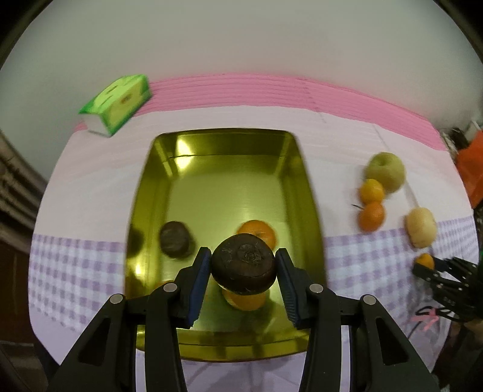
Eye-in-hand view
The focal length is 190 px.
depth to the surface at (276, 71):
360 millimetres
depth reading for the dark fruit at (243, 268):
93 millimetres
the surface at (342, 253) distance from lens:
197 millimetres
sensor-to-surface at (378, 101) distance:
378 millimetres
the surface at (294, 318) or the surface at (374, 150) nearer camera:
The surface at (294, 318)
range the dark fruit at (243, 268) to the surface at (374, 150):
345 millimetres
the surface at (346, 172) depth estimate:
252 millimetres
